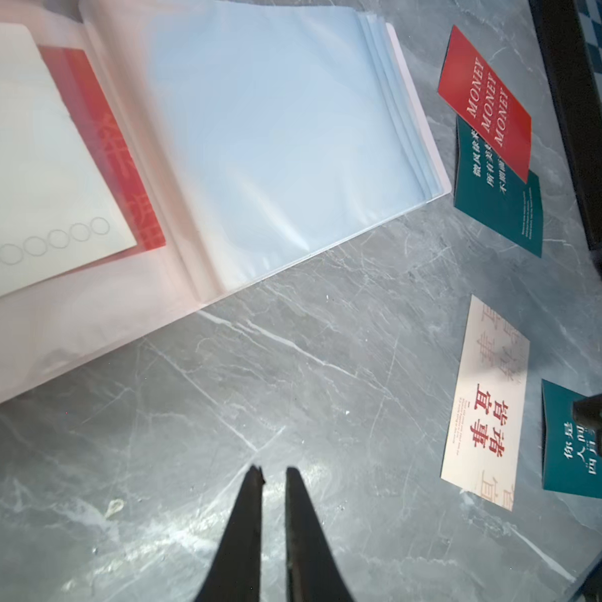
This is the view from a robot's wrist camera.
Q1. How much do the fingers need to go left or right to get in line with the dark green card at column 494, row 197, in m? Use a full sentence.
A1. The horizontal offset in the image from the tool tip to the dark green card at column 494, row 197 is 0.211 m right.

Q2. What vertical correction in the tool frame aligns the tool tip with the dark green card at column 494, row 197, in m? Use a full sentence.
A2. In the gripper's frame, the dark green card at column 494, row 197 sits relative to its pointing line, up or down, at 0.021 m up.

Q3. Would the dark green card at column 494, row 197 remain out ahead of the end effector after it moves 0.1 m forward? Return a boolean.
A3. true

